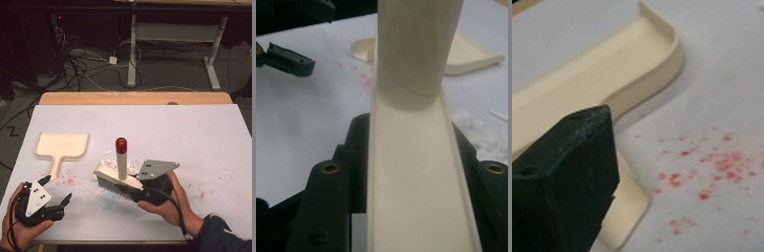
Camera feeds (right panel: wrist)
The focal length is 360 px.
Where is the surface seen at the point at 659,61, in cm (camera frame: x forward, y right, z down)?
(22.3, 1.4, -3.9)

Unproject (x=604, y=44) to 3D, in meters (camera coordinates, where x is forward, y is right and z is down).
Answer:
(0.300, -0.024, -0.063)

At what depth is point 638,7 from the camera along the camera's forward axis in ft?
1.078

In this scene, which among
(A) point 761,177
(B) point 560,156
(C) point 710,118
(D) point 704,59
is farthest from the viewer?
(D) point 704,59

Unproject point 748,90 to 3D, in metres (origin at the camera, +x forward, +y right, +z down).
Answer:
(0.204, 0.065, -0.021)

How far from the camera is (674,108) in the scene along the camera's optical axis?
219 mm

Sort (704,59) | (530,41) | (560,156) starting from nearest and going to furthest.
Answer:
(560,156) < (704,59) < (530,41)

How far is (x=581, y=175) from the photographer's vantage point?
0.089m

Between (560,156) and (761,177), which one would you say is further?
(761,177)

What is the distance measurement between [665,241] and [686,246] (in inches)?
0.43

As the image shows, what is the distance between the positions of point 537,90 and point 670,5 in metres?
0.127

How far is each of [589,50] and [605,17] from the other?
5.4 centimetres

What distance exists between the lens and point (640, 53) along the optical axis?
0.273 meters

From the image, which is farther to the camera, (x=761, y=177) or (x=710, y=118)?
(x=710, y=118)

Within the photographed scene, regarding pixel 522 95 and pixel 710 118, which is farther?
pixel 522 95

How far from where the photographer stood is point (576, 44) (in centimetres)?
32.4

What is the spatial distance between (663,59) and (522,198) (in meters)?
0.162

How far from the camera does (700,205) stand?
16.6 centimetres

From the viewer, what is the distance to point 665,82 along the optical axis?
232 mm

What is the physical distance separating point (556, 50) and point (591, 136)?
251 millimetres

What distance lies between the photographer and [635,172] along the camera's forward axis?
198 mm

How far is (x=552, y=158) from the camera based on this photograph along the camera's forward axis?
0.269 ft

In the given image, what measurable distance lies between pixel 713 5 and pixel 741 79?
9.6 centimetres
